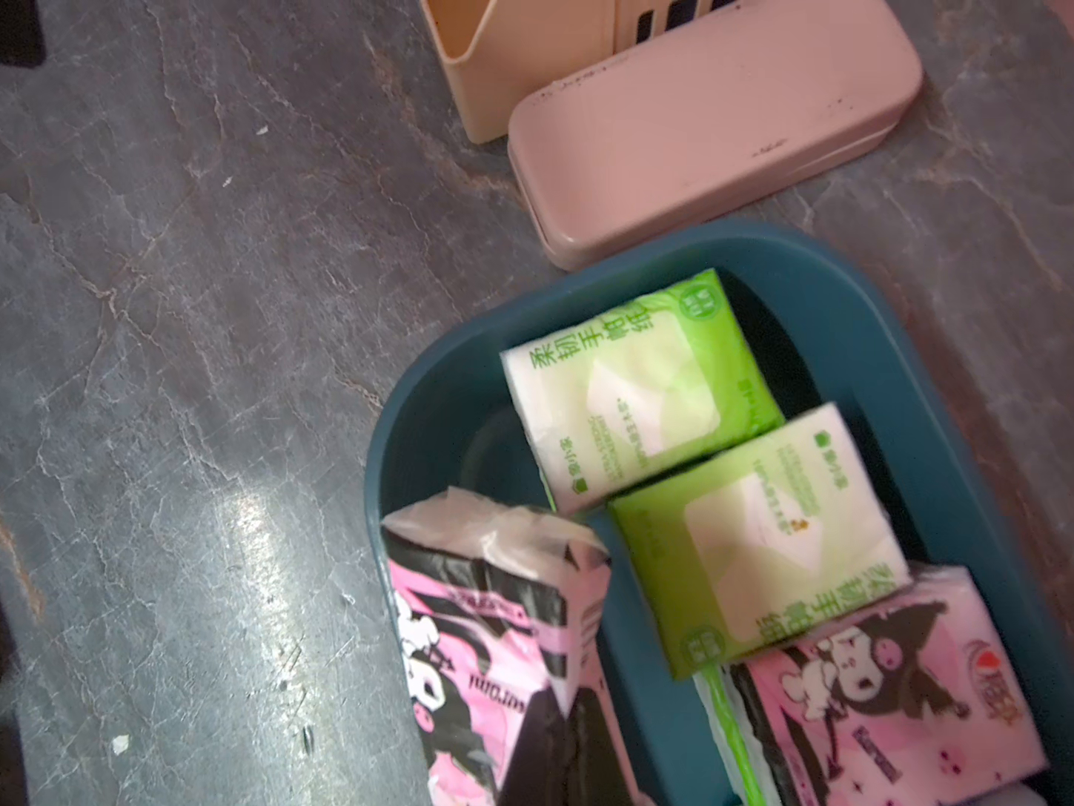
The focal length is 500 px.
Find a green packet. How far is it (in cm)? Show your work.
Pixel: (640, 391)
Edge pixels: (527, 437), (746, 346)
Apparent size = √((746 - 527)² + (437 - 346)²) = 237 px
Real size ≈ 7.1 cm
Depth = focal length · real size / apparent size = 500 · 7.1 / 237 = 15.0 cm
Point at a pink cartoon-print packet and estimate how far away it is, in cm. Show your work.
Pixel: (887, 709)
Edge pixels: (767, 759), (1007, 658)
Apparent size = √((1007 - 767)² + (759 - 658)²) = 260 px
Real size ≈ 7.0 cm
Depth = focal length · real size / apparent size = 500 · 7.0 / 260 = 13.5 cm
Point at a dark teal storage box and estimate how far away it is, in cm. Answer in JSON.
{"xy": [832, 350], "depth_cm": 16.5}
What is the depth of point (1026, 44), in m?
0.23
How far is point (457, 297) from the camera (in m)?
0.22
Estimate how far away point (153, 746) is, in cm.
20.1
